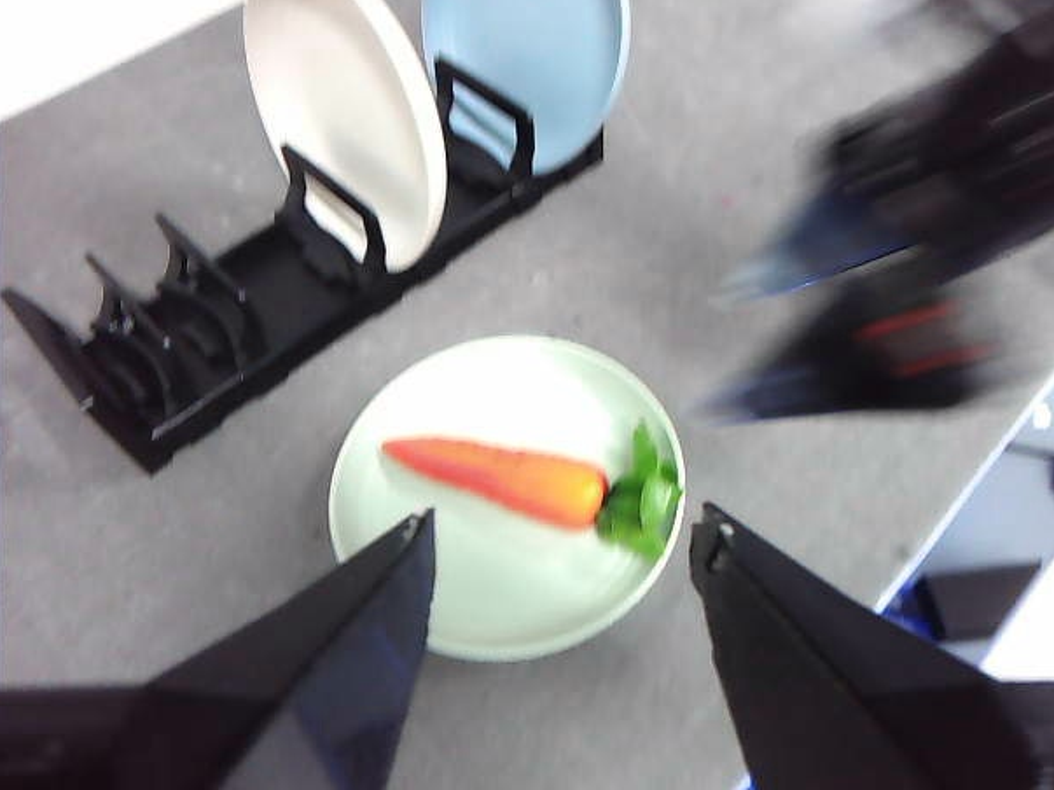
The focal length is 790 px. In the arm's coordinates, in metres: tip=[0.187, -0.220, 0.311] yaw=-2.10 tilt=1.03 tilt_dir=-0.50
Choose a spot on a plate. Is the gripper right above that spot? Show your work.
Plate: at (486, 581)
Where the gripper would land: below the image
Gap right in the image ≈ -0.058 m
Gap up in the image ≈ 0.121 m
Image right, in the arm's axes = (cos(yaw), sin(yaw)) = (cos(-2.10), sin(-2.10)) = (-0.505, -0.863)
Image up, in the arm's axes = (-sin(yaw), cos(yaw)) = (0.863, -0.505)
Move = gap right × image right + gap up × image up = -0.058 × (-0.505, -0.863) + 0.121 × (0.863, -0.505) = (0.134, -0.011) m
New position = tip + move = (0.187, -0.220) + (0.134, -0.011) = (0.321, -0.231) m
Length of the move = √(0.134² + (-0.011)²) = 0.134 m
Lined up (within 0.02 m)? 0.134 ≥ 0.02, so no
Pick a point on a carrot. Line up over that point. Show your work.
Carrot: at (502, 476)
Where the gripper would land: below the image
Gap right in the image ≈ -0.048 m
Gap up in the image ≈ 0.171 m
Image right, in the arm's axes = (cos(yaw), sin(yaw)) = (cos(-2.10), sin(-2.10)) = (-0.505, -0.863)
Image up, in the arm's axes = (-sin(yaw), cos(yaw)) = (0.863, -0.505)
Move = gap right × image right + gap up × image up = -0.048 × (-0.505, -0.863) + 0.171 × (0.863, -0.505) = (0.172, -0.045) m
New position = tip + move = (0.187, -0.220) + (0.172, -0.045) = (0.359, -0.265) m
Length of the move = √(0.172² + (-0.045)²) = 0.178 m
Already lined up (within 0.02 m)? 0.178 ≥ 0.02, so no
